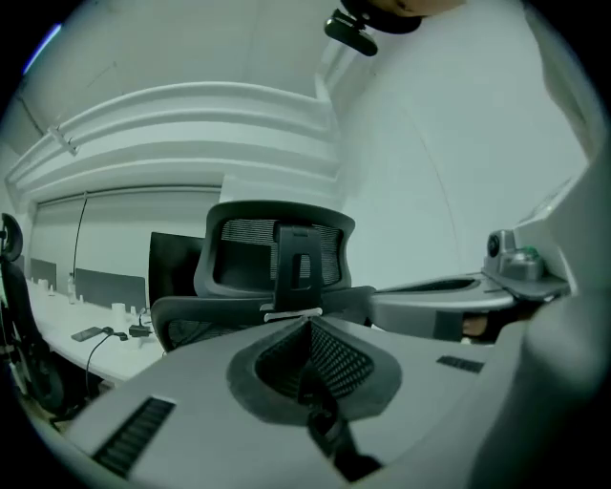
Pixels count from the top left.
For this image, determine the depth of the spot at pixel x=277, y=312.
It's roughly 6.3in from the lens.

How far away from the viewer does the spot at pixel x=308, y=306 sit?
7.0in or so.

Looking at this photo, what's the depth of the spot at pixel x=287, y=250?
Approximately 6.6in.

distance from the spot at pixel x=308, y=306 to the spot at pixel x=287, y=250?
roughly 3.0in

